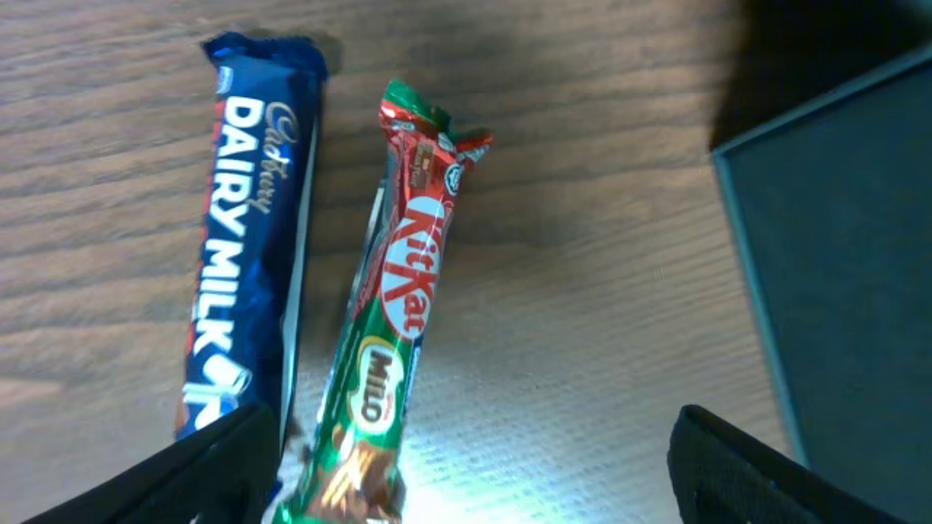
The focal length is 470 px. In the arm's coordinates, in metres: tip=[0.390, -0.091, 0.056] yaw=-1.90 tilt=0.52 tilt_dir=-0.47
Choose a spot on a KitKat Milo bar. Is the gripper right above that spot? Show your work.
KitKat Milo bar: at (347, 482)
Spot straight below the gripper: (449, 371)
Gap right in the image ~ -0.030 m
Gap up in the image ~ -0.027 m
Image right, in the arm's axes = (cos(yaw), sin(yaw)) = (cos(-1.90), sin(-1.90)) = (-0.323, -0.946)
Image up, in the arm's axes = (-sin(yaw), cos(yaw)) = (0.946, -0.323)
Move = gap right * image right + gap up * image up = -0.030 * (-0.323, -0.946) + (-0.027) * (0.946, -0.323) = (-0.016, 0.037) m
Goal = tip + move = (0.390, -0.091) + (-0.016, 0.037) = (0.374, -0.054) m
Length of the move = sqrt((-0.016)**2 + 0.037**2) = 0.040 m
Lined up (within 0.02 m)? 0.040 >= 0.02, so no
